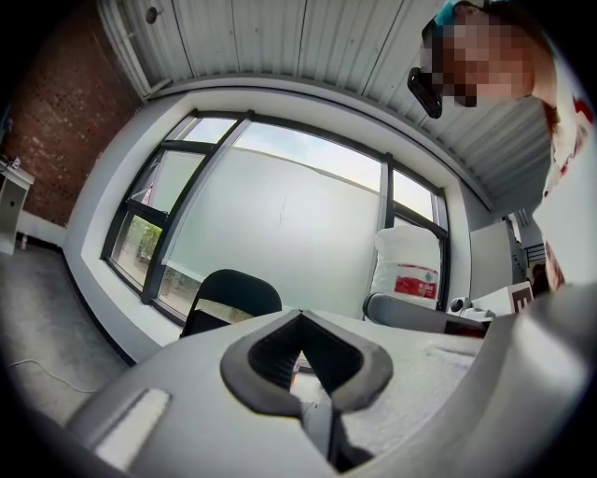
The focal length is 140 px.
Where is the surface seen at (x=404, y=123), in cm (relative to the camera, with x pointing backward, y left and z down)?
(-95.3, -102.6, -113.0)

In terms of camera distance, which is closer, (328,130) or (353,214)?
(353,214)

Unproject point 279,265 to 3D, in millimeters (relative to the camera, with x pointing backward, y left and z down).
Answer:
(-973, 146, 192)

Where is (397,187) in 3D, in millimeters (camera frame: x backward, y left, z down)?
(-1296, -1062, -558)

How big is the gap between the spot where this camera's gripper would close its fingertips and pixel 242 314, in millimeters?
671

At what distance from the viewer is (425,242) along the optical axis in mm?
391

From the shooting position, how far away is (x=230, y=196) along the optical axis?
41.85 inches

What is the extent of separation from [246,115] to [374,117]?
1.350 metres

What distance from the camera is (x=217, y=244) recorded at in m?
0.968

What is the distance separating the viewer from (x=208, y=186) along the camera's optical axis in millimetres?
1070

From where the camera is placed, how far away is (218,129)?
128.3 centimetres

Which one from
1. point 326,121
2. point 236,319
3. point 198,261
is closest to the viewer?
point 236,319

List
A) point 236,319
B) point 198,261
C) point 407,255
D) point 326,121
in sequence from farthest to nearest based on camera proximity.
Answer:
point 326,121
point 198,261
point 236,319
point 407,255

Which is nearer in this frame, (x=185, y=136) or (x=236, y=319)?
(x=236, y=319)

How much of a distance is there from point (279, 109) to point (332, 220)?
131.3 centimetres

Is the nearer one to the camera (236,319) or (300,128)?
(236,319)

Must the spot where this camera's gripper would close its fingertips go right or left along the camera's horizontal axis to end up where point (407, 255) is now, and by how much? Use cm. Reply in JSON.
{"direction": "right", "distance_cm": 34.6}

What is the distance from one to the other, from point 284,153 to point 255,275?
44.19 inches

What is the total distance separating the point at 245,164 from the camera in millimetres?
1144

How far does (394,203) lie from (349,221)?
460mm

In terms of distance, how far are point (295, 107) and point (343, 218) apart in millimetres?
1232

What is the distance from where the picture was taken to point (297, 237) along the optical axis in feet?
3.379

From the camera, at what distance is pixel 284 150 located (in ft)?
4.030

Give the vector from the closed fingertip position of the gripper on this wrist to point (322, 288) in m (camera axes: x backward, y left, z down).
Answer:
(-0.850, -0.150, 0.307)

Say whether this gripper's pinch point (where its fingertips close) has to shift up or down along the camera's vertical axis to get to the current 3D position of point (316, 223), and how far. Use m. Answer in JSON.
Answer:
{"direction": "up", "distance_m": 0.168}

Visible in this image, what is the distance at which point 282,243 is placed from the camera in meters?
1.010

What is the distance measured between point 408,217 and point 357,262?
2.296ft
